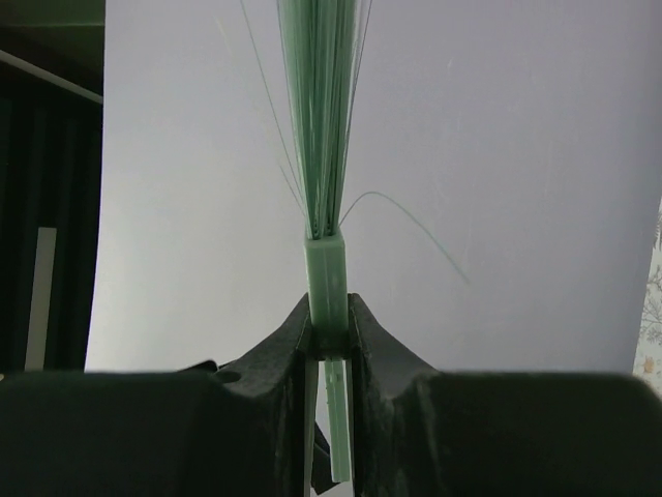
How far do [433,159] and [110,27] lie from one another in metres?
0.67

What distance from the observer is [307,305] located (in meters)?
0.13

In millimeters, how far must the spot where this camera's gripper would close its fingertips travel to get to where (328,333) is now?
35

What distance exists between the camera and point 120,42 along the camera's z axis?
2.525 ft

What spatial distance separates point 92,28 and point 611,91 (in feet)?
4.88

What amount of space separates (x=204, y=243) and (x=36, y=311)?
1.69 metres

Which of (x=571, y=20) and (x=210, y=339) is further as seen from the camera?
(x=210, y=339)

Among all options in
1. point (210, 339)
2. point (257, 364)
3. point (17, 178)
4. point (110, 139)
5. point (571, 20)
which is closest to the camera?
point (257, 364)

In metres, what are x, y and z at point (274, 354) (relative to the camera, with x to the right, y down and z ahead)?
(-0.013, 0.023, 0.090)

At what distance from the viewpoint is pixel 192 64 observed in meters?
0.73

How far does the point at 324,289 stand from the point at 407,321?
1.817 ft

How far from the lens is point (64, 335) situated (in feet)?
6.72

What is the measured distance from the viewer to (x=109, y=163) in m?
0.79

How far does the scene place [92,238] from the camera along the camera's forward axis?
2115mm

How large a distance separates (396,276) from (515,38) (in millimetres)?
391

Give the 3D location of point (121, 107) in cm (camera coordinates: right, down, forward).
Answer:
(-41.2, -28.1, 77.4)

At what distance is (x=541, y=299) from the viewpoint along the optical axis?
0.59m

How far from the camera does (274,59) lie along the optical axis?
682 mm

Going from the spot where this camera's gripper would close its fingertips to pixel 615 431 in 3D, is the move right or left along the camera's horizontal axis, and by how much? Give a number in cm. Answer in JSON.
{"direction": "right", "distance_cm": 2.4}

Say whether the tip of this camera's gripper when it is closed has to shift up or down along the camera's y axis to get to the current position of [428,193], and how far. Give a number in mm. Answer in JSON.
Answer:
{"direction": "up", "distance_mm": 111}

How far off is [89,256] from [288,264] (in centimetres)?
187.5

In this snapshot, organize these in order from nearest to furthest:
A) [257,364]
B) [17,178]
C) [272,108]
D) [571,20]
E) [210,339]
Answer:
[257,364]
[571,20]
[272,108]
[210,339]
[17,178]

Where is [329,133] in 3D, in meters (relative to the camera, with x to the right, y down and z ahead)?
(-0.001, -0.028, 0.095)

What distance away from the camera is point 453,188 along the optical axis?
61.4 centimetres

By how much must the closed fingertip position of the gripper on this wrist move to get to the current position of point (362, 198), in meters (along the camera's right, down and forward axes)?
(0.046, -0.107, 0.503)

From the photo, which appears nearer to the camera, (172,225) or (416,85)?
(416,85)

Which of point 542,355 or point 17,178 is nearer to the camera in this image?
point 542,355
